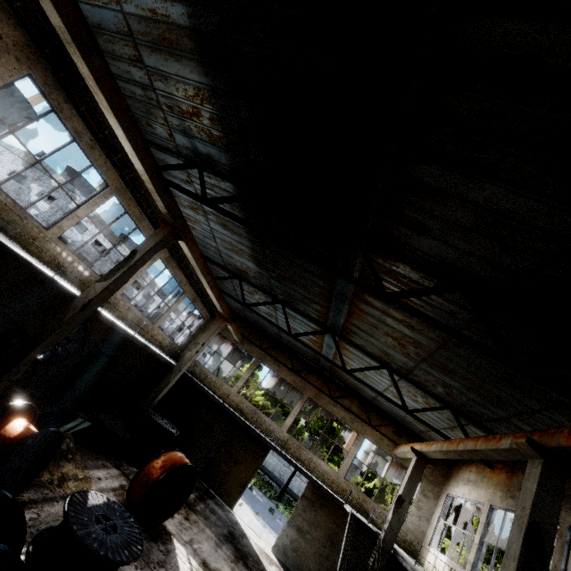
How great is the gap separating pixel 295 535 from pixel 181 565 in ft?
29.4

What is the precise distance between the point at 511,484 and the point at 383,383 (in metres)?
5.94

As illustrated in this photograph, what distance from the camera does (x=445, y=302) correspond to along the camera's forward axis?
758 centimetres

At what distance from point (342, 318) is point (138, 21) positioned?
36.3 feet

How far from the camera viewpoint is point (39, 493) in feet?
23.8

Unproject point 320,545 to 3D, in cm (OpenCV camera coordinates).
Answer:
(186, 1371, 1505)

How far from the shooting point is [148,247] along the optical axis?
982 centimetres

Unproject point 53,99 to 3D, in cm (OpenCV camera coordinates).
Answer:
(-666, -536, 822)

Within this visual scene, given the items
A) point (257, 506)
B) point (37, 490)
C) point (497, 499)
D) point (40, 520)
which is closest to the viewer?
point (40, 520)

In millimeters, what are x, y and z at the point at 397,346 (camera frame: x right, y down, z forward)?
(4299, 2346, 10961)

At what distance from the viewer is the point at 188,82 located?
23.5 ft

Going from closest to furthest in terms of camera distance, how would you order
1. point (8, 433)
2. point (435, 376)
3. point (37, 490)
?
1. point (8, 433)
2. point (37, 490)
3. point (435, 376)

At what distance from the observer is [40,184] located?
32281mm

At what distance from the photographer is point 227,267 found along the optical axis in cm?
1562

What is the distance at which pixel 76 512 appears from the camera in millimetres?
6102

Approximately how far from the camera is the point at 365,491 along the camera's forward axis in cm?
2403

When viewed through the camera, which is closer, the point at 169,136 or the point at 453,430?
the point at 169,136

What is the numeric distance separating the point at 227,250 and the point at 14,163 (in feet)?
126

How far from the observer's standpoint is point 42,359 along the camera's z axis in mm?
12023

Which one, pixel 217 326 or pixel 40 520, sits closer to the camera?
pixel 40 520

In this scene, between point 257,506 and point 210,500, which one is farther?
point 257,506

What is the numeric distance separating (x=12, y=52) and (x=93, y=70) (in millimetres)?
3093

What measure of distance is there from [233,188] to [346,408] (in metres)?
15.2
